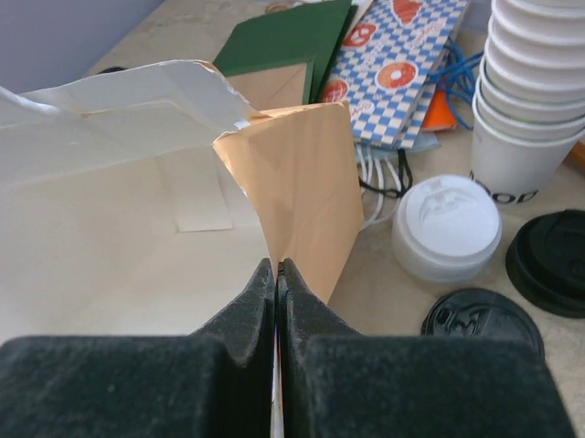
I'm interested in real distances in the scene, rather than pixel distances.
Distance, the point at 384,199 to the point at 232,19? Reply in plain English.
The point at 232,19 lies at a distance from the point at 384,199 of about 46.4 cm.

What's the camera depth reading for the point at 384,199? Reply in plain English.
The depth of the point at 384,199 is 42.6 cm.

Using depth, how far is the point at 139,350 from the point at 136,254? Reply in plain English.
Measured in 3D, the distance from the point at 139,350 to the point at 136,254 is 25.5 cm.

